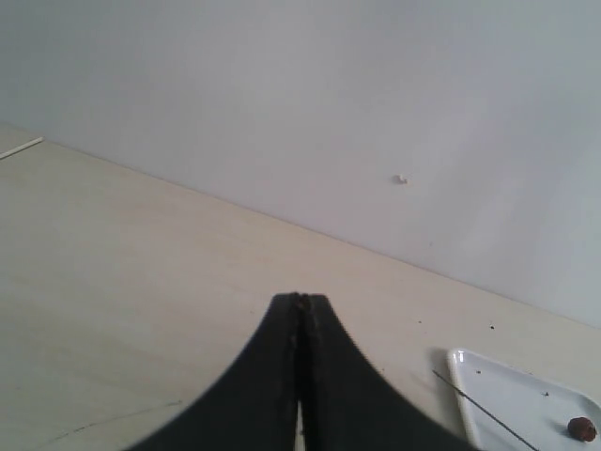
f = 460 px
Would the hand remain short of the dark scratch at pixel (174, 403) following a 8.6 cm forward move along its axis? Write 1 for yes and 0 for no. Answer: 1
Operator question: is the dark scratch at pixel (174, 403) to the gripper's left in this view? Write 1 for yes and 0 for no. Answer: 1
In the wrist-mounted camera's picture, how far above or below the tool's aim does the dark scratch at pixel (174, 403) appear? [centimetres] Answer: Down 19.4 cm.
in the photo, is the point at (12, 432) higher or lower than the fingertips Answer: Lower.
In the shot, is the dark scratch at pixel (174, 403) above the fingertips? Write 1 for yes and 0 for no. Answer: 0.
